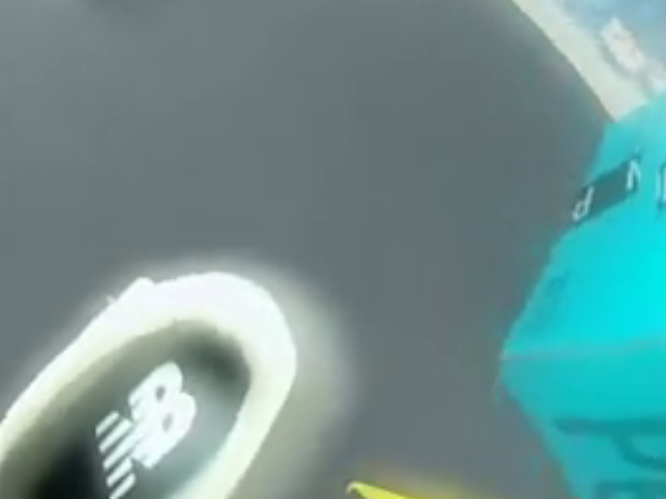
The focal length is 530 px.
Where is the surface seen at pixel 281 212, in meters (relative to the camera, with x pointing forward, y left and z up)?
(0.293, 0.028, 0.020)

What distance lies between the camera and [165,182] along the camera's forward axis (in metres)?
0.270

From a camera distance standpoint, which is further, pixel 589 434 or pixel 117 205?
pixel 589 434

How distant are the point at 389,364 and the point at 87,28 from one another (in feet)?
0.867

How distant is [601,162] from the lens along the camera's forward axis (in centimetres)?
41.3

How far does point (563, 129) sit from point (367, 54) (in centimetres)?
19.1

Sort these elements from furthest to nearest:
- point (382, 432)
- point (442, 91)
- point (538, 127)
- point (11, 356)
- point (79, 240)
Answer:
point (538, 127) > point (442, 91) > point (382, 432) > point (79, 240) > point (11, 356)

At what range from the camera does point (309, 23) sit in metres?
0.340

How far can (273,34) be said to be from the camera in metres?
0.326

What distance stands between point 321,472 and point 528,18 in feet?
1.409

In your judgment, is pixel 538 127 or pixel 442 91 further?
pixel 538 127

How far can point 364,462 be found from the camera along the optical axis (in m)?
0.277

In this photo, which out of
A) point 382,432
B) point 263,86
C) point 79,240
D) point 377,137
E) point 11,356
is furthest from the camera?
point 377,137

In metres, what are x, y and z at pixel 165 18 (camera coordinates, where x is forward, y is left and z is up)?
(0.298, 0.094, 0.146)

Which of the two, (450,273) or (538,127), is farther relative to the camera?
(538,127)

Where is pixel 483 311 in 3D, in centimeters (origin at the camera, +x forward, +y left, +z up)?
(33.4, -9.9, -3.7)

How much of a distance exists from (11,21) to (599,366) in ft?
1.264

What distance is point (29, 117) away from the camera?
9.81 inches

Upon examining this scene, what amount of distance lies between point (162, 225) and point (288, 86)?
0.395ft

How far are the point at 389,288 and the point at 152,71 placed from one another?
185 mm

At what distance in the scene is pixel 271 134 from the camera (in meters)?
0.303

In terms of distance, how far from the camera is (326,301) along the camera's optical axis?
29.0 centimetres

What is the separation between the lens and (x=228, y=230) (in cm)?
27.8
